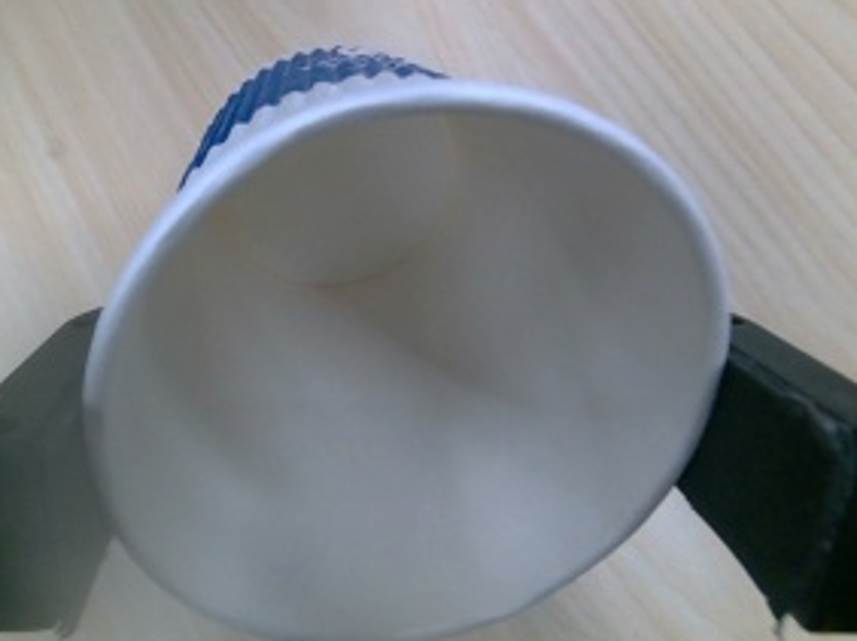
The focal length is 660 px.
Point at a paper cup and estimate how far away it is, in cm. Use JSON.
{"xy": [408, 375], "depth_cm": 12.6}
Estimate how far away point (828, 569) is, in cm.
6.6
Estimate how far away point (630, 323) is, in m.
0.087
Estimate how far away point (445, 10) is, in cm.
19.5
